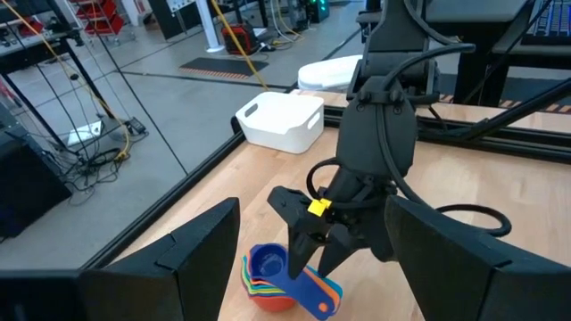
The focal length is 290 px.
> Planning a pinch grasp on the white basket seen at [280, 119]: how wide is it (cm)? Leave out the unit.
21.6
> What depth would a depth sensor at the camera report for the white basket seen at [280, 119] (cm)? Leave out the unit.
78.1
